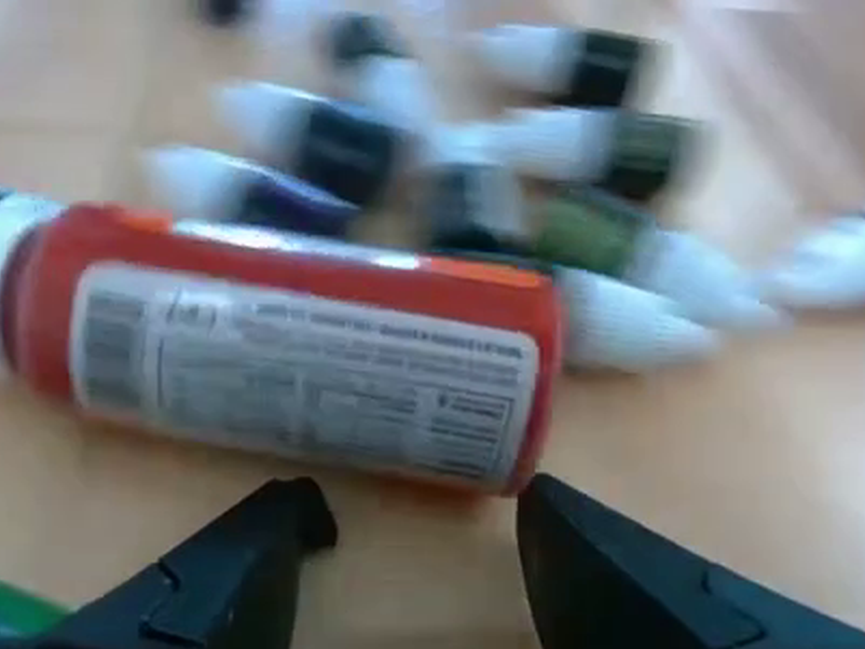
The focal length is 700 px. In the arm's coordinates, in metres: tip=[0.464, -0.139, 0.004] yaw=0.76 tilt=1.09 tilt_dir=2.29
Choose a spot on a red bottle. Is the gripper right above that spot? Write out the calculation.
Red bottle: at (281, 348)
Where the gripper would land: (414, 510)
Error right in the picture ≈ -0.021 m
Error up in the picture ≈ 0.010 m
Picture right, in the arm's axes = (cos(yaw), sin(yaw)) = (cos(0.76), sin(0.76)) = (0.725, 0.689)
Picture up, in the arm's axes = (-sin(yaw), cos(yaw)) = (-0.689, 0.725)
Move = error right × picture right + error up × picture up = -0.021 × (0.725, 0.689) + 0.010 × (-0.689, 0.725) = (-0.022, -0.007) m
New position = tip + move = (0.464, -0.139) + (-0.022, -0.007) = (0.442, -0.146) m
Distance to move = √((-0.022)² + (-0.007)²) = 0.023 m
Lined up (within 0.02 m)? 0.023 ≥ 0.02, so no
